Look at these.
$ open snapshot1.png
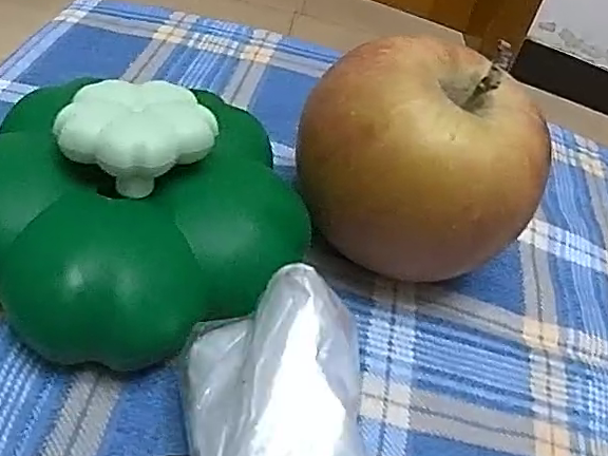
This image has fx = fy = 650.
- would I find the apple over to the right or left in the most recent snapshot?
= right
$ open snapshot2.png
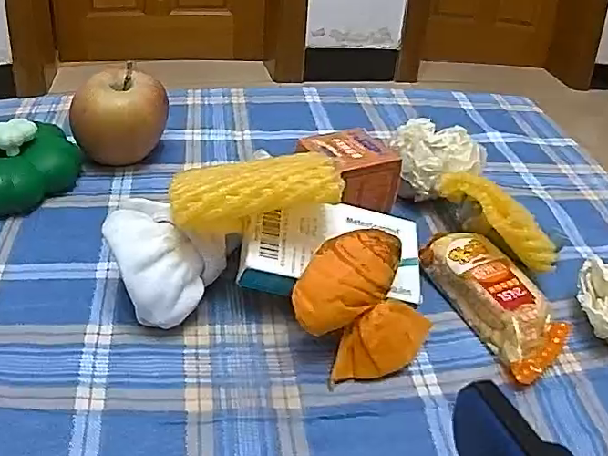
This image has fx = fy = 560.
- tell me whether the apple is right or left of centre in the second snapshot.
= left
